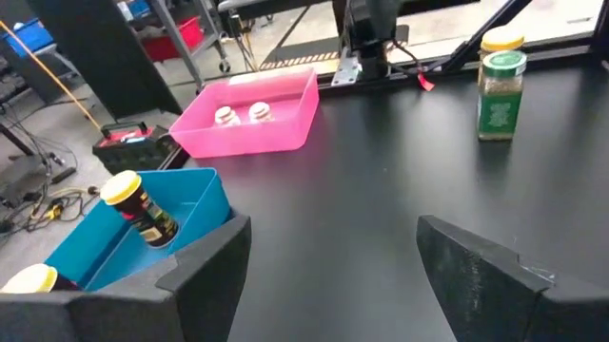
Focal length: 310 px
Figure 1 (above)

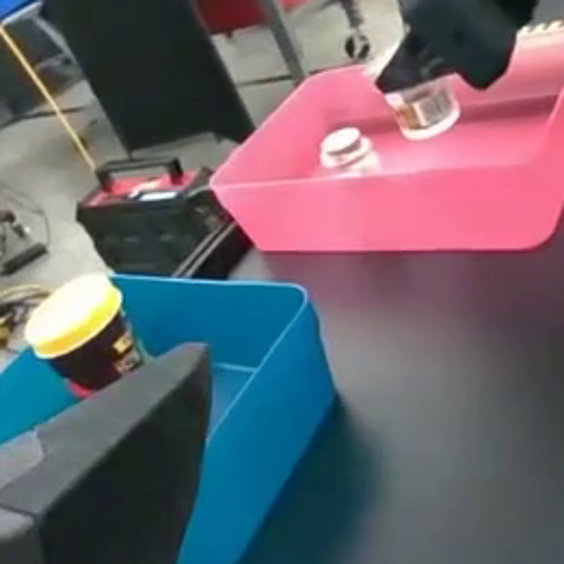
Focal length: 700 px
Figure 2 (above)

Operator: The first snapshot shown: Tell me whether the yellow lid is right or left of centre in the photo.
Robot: left
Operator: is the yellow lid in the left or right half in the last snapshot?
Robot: left
